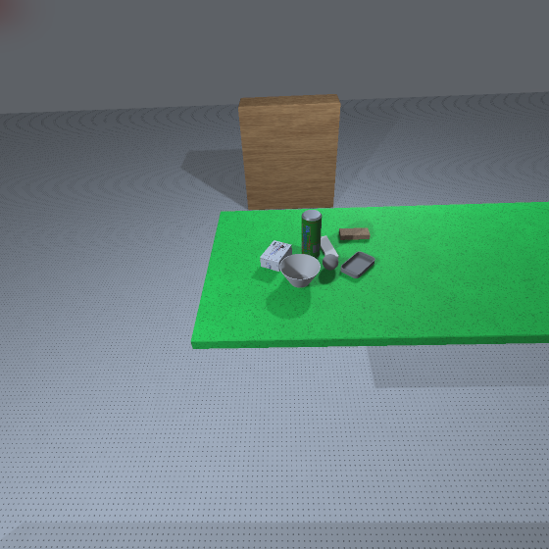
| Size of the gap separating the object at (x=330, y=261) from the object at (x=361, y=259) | 0.9 cm |
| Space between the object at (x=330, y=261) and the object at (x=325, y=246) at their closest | 1.8 cm |
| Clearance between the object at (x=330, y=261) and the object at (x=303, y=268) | 3.3 cm |
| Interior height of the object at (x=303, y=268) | 4.9 cm |
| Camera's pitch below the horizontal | 41° |
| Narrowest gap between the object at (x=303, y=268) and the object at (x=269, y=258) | 2.2 cm |
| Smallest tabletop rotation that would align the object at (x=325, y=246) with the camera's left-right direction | 77° |
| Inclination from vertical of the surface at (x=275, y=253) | 90° |
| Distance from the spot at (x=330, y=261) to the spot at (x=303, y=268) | 7.4 cm |
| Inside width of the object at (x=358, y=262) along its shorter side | 5.4 cm |
